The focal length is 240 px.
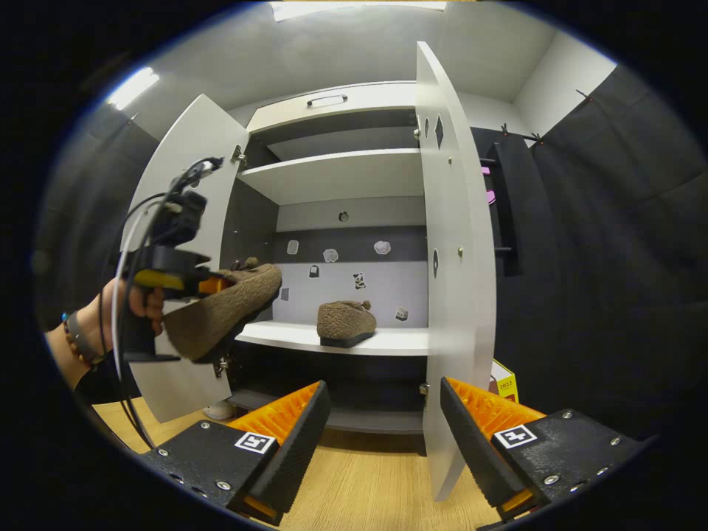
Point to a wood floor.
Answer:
[363,487]

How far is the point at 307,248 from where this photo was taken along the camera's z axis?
2.543 ft

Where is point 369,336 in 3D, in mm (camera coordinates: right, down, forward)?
(32, 181, 506)

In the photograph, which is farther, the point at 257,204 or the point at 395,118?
the point at 257,204

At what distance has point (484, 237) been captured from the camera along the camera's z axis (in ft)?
0.454

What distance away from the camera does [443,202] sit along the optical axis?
23.8 cm

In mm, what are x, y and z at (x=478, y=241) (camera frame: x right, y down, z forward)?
(81, -19, 139)

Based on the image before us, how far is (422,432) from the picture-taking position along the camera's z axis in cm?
36.1

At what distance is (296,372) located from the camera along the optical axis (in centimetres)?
68.1

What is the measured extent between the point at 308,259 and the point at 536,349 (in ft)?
2.963

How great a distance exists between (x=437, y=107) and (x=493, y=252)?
0.210m

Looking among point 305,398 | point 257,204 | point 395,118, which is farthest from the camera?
point 257,204

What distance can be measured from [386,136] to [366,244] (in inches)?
15.26

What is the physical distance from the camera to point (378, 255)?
0.727 m

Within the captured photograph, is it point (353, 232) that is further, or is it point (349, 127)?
point (353, 232)

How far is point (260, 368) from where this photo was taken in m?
0.657

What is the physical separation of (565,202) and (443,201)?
0.896 m

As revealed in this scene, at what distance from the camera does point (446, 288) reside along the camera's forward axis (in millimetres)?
236
